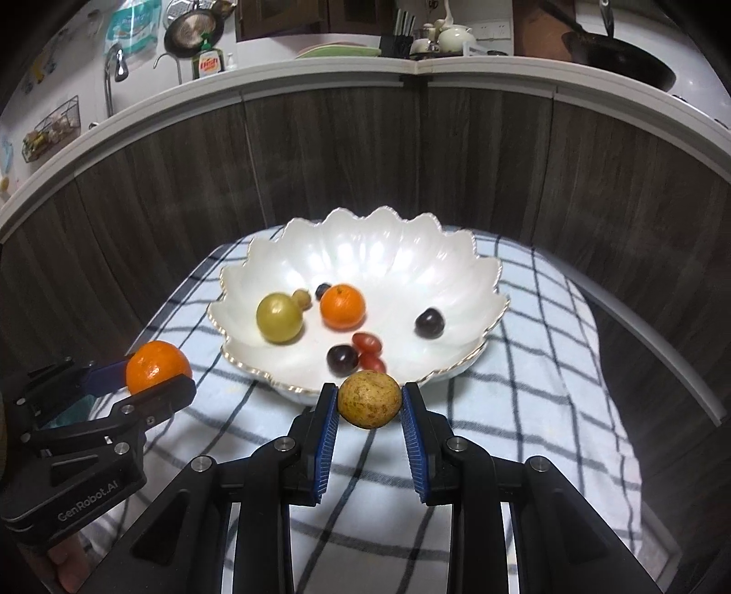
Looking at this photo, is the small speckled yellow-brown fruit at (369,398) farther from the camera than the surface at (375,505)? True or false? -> False
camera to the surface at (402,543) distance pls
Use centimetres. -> Approx. 14.0 centimetres
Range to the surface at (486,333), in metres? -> Approx. 0.202 metres
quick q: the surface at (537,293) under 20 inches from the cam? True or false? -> True
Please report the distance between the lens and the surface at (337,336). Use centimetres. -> Approx. 28.0 centimetres
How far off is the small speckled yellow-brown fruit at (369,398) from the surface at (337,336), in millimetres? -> Approx. 177 millimetres
